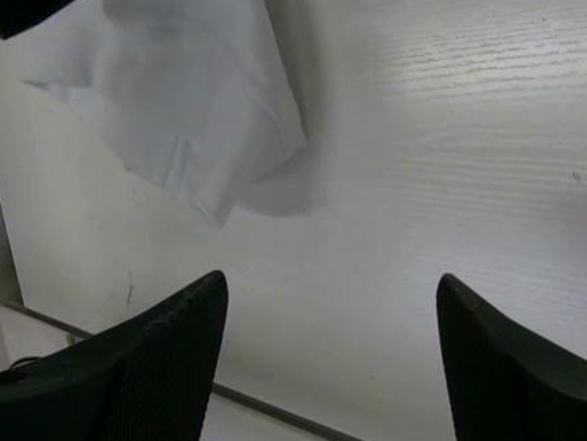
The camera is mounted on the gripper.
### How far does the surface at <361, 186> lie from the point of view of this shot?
Approximately 32.1 cm

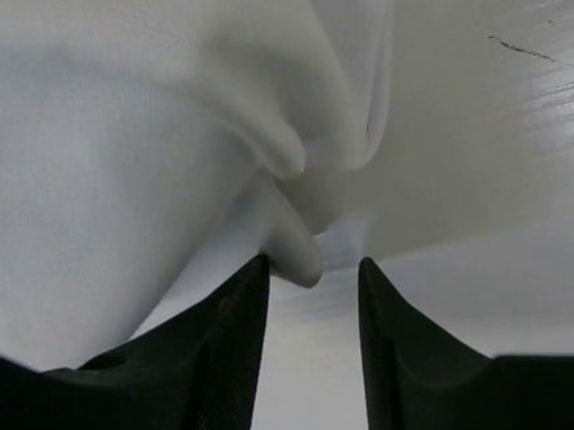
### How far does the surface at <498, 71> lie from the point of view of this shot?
Approximately 11.9 cm

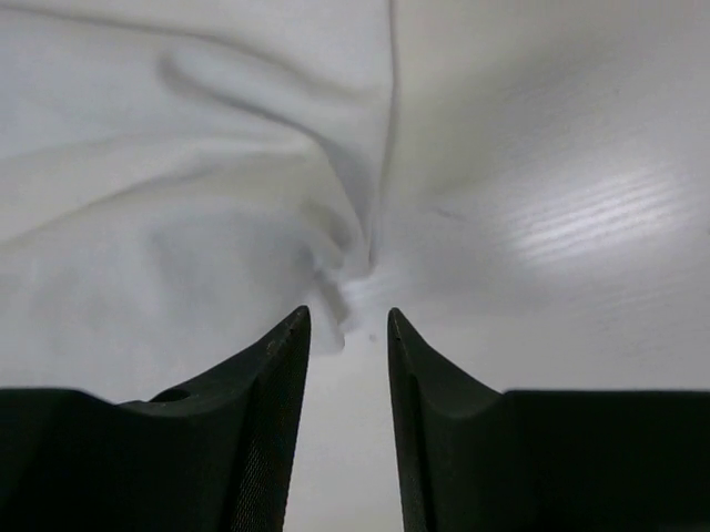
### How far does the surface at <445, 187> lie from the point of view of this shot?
Approximately 18.5 cm

